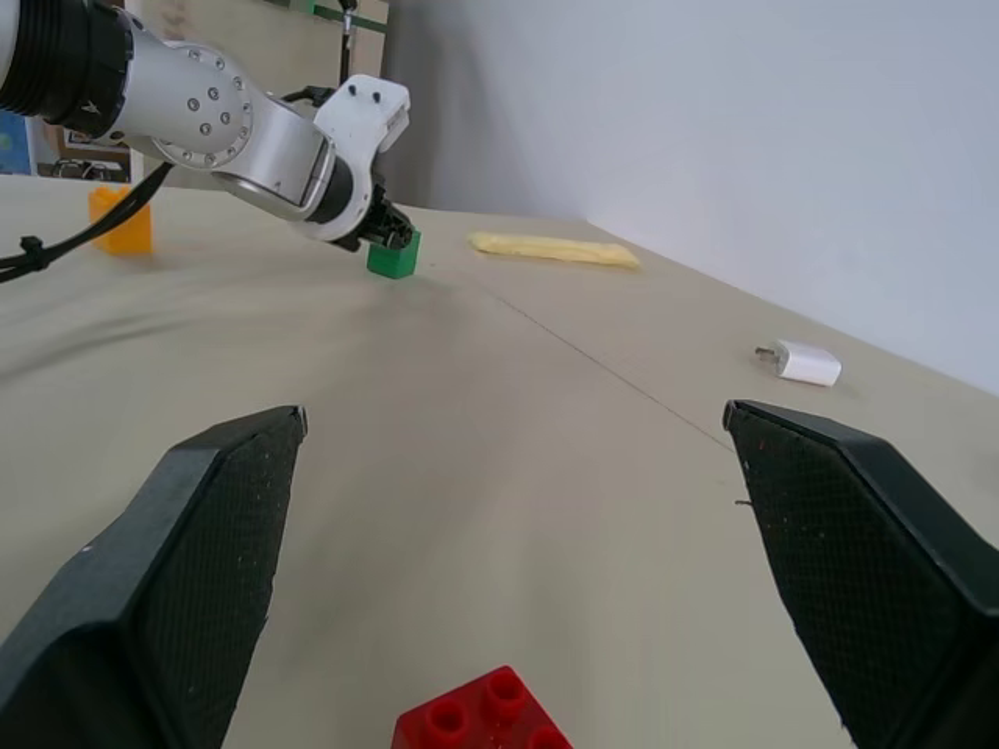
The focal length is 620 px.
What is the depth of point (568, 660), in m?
0.194
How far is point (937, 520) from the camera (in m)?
0.064
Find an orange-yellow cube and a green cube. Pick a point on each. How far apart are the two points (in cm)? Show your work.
Orange-yellow cube: pixel (133, 237), depth ≈ 43.6 cm
Green cube: pixel (394, 264), depth ≈ 50.4 cm
Offset across the image ≈ 17.6 cm
Depth offset = 50.4 − 43.6 = 6.8 cm
Total distance = √(offset across the image² + depth offset²) = √(17.6² + 6.8²) = 18.9 cm
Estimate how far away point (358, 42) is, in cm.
96.8
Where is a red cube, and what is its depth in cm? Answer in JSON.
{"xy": [490, 713], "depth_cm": 13.4}
